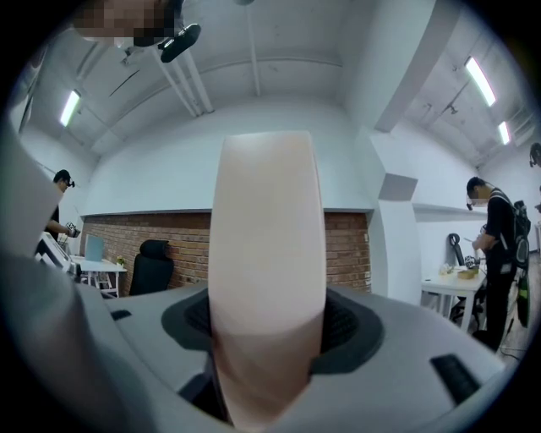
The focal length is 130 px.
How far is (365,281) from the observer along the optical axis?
0.847 m

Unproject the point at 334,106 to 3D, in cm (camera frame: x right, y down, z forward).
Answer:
(83.3, -147.2, 128.9)

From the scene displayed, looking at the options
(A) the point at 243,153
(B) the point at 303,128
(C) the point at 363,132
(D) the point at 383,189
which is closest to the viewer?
(A) the point at 243,153

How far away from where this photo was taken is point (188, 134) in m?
1.228

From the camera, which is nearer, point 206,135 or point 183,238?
point 183,238

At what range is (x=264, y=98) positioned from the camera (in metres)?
1.362

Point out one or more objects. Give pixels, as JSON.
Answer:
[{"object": "folder", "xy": [266, 254]}]

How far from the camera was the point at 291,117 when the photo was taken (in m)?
1.203

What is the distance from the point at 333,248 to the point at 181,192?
54.17 inches

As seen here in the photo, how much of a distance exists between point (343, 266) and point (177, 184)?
161.5cm

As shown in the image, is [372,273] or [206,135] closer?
[372,273]

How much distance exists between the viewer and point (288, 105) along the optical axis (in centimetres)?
128.7

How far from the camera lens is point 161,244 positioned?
34.27 inches

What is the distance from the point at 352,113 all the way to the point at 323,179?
3.554 feet

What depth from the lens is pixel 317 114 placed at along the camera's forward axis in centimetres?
121.7

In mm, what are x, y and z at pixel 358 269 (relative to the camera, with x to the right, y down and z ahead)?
(707, 433, 878)

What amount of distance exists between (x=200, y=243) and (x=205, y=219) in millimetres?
209

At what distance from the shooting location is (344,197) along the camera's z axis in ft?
2.965
